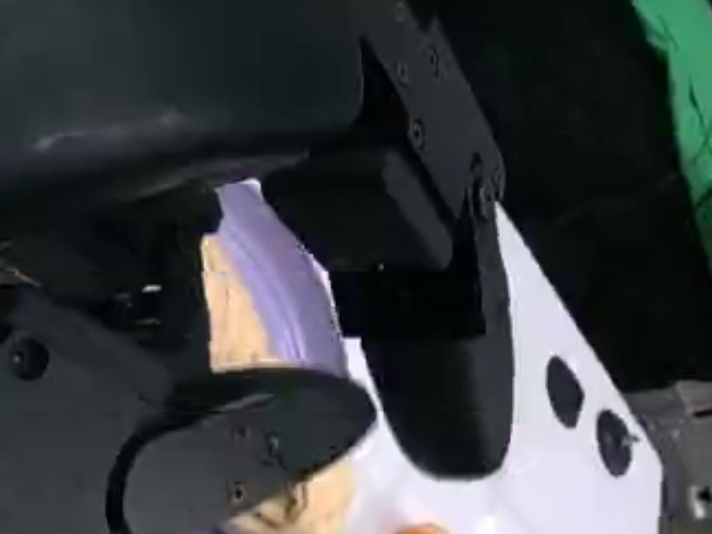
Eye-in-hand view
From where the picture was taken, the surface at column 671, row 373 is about 0.989 meters away.
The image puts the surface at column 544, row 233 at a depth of 0.945 meters.
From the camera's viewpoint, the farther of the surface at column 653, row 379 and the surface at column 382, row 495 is the surface at column 653, row 379.
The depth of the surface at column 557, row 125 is 0.881 meters.
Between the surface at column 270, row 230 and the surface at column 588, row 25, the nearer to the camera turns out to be the surface at column 270, row 230.
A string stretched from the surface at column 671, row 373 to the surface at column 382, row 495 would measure 0.644 meters.
